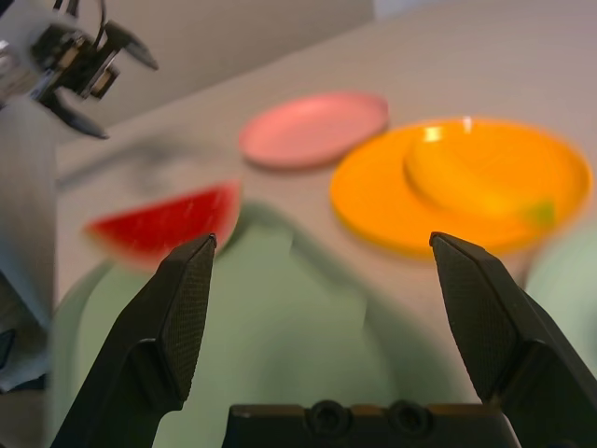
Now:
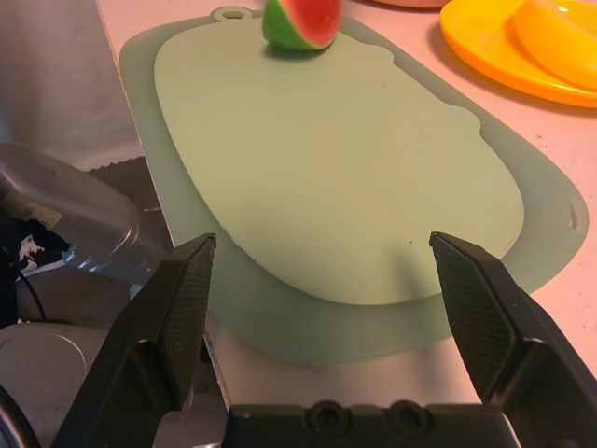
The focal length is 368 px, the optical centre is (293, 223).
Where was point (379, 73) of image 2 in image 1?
[277, 270]
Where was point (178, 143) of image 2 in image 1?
hidden
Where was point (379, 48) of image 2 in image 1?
[283, 235]
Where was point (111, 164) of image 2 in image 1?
hidden
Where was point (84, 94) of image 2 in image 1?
hidden
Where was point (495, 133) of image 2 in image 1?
[383, 320]
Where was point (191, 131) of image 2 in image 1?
hidden
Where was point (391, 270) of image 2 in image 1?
out of view
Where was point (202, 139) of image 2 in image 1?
hidden
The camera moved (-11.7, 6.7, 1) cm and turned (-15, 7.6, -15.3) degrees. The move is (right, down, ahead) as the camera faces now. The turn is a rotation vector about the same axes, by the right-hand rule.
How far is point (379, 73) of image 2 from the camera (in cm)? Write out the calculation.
Match in image 1: (277, 270)
Lens distortion: small
Without the rotation = (277, 270) rotated by (15, -7.6, 15.3) degrees = (229, 161)
Parallax in x = 229 - 379 = -150 px
Pixels from centre = 229 - 293 = -64 px
Depth = (focal length · move right - pixels from centre · move ahead) / parallax = (368 · (-11.7) - (-64) · 1) / (-150) = (-4305.6 - (-64)) / (-150) = -4241.6 / (-150) = 28.3 cm
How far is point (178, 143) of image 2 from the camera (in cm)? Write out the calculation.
Match in image 1: hidden, so can't triangulate
Depth ≈ 21.5 cm
